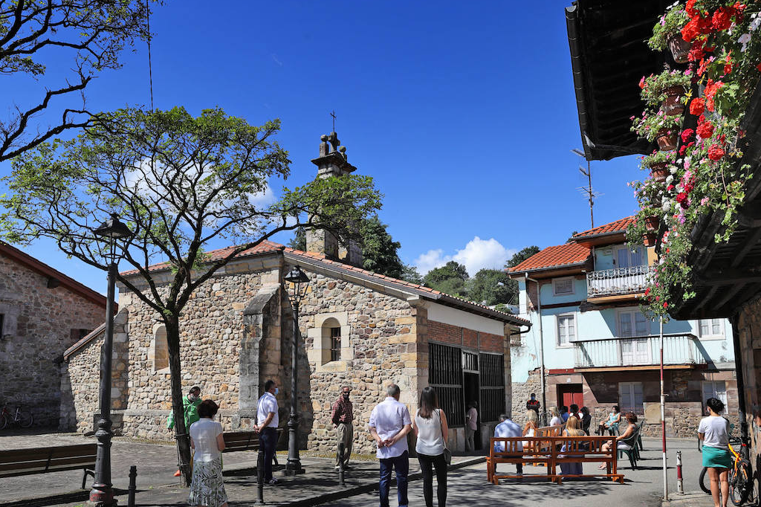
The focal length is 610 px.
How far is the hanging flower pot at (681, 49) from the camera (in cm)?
496.5
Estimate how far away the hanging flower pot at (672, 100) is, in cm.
534.4
